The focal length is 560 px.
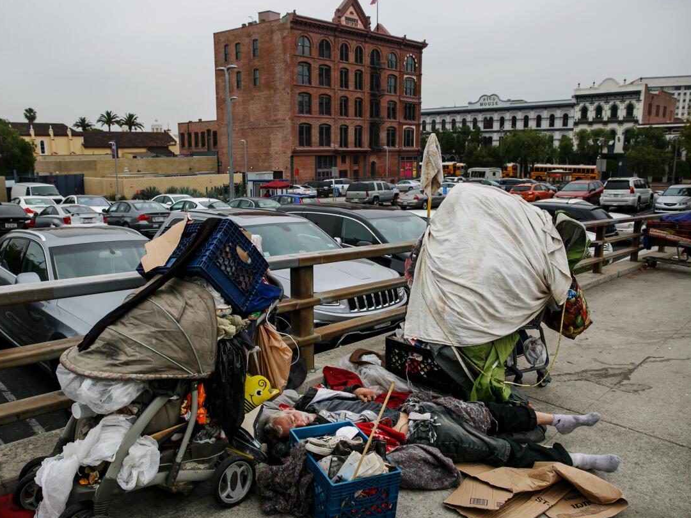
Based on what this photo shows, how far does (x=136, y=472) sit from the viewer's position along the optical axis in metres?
2.77

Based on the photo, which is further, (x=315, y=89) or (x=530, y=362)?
(x=315, y=89)

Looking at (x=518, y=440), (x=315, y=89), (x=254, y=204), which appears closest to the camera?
(x=518, y=440)

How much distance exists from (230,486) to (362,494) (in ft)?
2.67

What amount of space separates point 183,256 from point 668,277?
10.9 metres

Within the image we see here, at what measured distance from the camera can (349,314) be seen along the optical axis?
6.76 meters

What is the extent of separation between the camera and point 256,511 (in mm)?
3243

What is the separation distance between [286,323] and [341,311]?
988 mm

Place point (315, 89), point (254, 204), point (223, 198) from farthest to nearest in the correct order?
point (315, 89) → point (223, 198) → point (254, 204)

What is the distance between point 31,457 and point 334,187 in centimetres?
4845

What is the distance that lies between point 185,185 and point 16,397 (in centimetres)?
4878

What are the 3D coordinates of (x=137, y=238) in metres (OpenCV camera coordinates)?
(-2.89, -0.29, 7.67)

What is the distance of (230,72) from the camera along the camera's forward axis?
7040cm

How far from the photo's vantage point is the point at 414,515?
10.7ft

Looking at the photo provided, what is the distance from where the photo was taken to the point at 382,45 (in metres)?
74.2

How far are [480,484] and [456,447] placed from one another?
27cm

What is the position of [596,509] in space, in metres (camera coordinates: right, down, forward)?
(1.52, 1.51, 3.38)

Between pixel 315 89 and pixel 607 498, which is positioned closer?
pixel 607 498

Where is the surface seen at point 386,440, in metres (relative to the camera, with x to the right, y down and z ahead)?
(0.27, 1.21, 3.71)

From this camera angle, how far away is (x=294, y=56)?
65.4 metres

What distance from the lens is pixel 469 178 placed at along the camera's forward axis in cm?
6012

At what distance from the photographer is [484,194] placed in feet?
15.8
